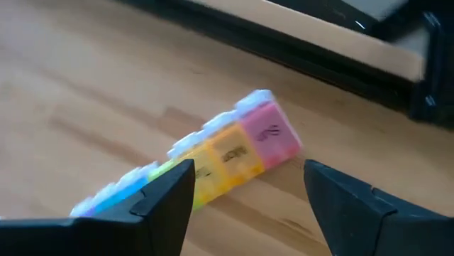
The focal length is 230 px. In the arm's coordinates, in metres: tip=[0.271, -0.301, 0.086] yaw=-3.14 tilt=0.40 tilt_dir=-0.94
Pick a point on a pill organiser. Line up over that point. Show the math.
Pill organiser: pixel (246, 141)
Going straight down, the gripper lands at: (266, 150)
Offset right in the image ≈ -0.015 m
Offset up in the image ≈ 0.007 m
Image right, in the arm's axes = (cos(yaw), sin(yaw)) = (cos(-3.14), sin(-3.14)) = (-1.000, -0.002)
Image up, in the arm's axes = (-sin(yaw), cos(yaw)) = (0.002, -1.000)
Move = offset right · image right + offset up · image up = -0.015 · (-1.000, -0.002) + 0.007 · (0.002, -1.000) = (0.015, -0.007) m
New position = tip + move = (0.271, -0.301) + (0.015, -0.007) = (0.286, -0.308) m
Distance to move = √(0.015² + (-0.007)²) = 0.017 m
Lined up before moving (within 0.02 m)? 0.017 < 0.02, so yes
